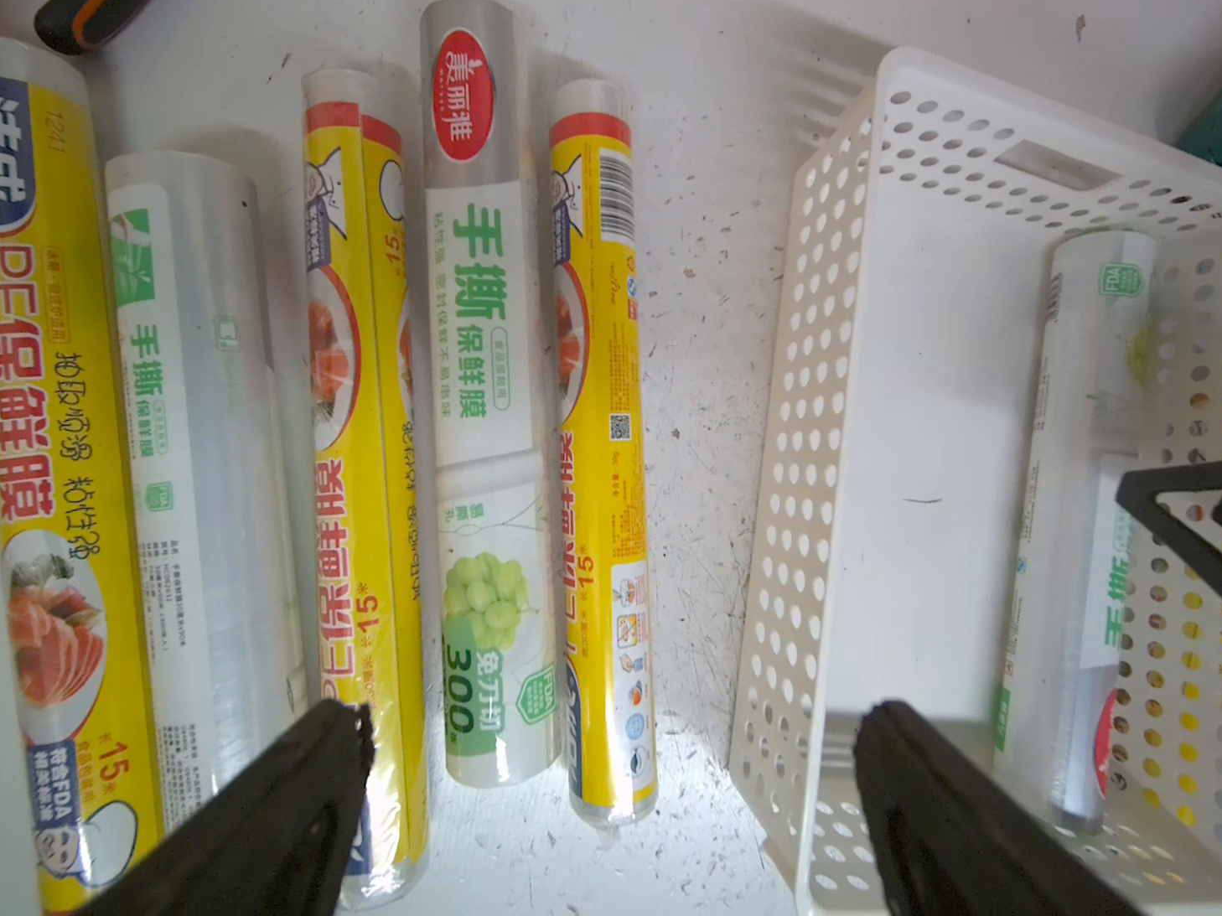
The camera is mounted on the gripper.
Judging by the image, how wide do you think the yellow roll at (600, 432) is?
3.6 centimeters
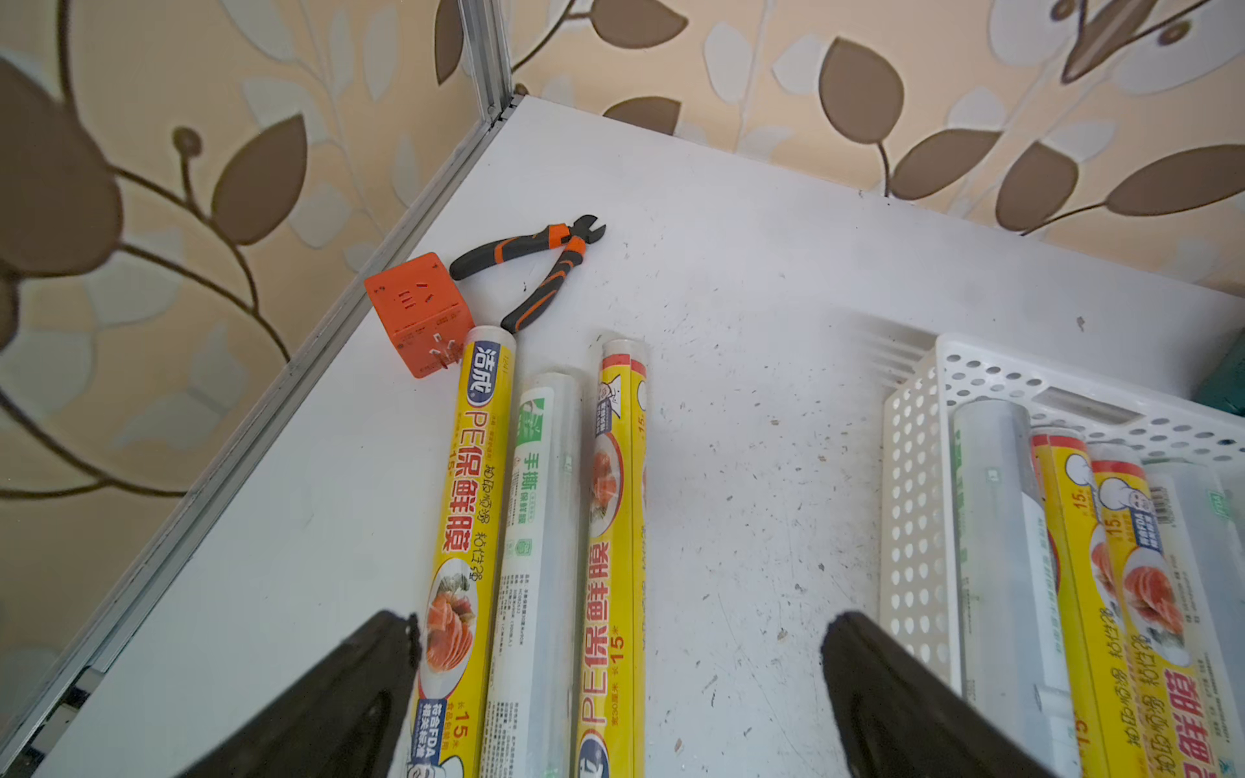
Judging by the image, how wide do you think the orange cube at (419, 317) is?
5.8 centimeters
